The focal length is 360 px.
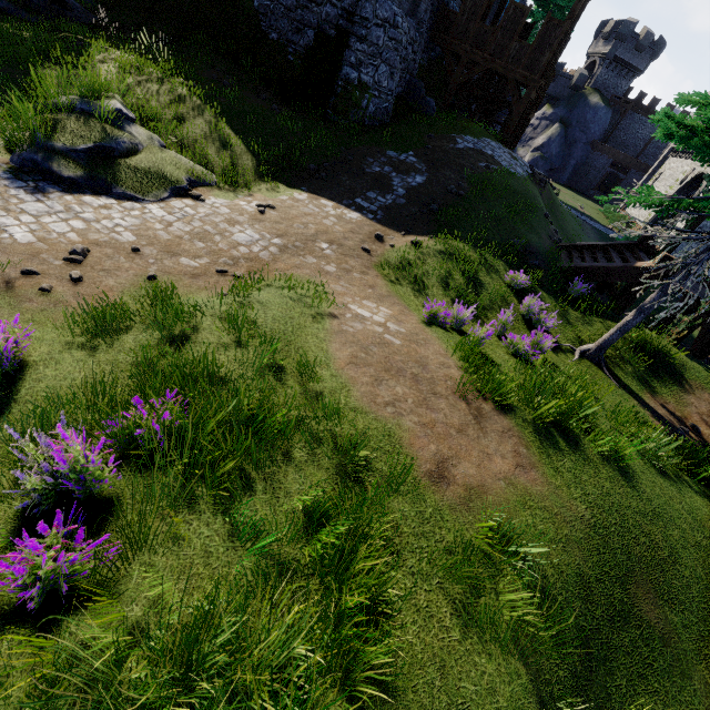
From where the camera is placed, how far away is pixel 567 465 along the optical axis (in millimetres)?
5242

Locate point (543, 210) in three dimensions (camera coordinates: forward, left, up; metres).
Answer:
(14.95, -7.92, 6.10)

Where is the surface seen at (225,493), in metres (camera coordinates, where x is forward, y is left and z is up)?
(3.42, 1.24, -1.33)

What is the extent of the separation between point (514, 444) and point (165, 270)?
700cm

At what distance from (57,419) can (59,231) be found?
16.8 feet

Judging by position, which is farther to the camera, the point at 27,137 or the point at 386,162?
the point at 386,162

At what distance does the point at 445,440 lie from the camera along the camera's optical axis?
483cm

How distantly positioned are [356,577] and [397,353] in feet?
11.8

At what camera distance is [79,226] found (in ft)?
23.1

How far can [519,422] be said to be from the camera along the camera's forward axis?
5.59m

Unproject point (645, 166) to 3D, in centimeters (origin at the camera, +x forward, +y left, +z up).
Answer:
(4638, -3790, 2456)

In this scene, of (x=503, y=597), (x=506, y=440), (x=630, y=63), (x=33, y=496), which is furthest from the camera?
(x=630, y=63)

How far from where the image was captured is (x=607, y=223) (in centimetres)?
3644

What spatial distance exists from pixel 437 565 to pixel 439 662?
0.77 meters

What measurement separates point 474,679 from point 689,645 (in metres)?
3.66

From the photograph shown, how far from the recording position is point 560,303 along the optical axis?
10336mm

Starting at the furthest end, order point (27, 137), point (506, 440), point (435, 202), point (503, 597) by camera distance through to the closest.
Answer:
point (435, 202) → point (27, 137) → point (506, 440) → point (503, 597)

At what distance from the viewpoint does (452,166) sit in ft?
45.8

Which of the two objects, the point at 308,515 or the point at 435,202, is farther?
the point at 435,202

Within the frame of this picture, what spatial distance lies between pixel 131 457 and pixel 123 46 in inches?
782

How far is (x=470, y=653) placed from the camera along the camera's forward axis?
3.08 meters

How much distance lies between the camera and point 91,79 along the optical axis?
898 cm

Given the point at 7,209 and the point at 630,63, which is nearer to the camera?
the point at 7,209
